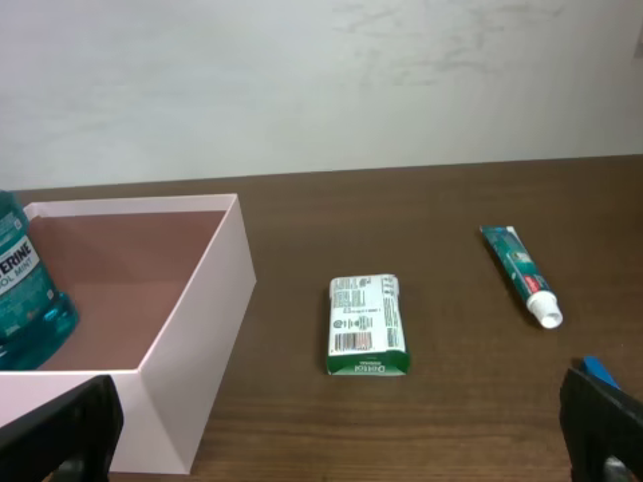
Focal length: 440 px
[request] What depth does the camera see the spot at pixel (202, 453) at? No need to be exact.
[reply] ~27 cm
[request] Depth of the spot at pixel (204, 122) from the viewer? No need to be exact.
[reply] ~60 cm
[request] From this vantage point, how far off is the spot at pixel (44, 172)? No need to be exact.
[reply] ~66 cm
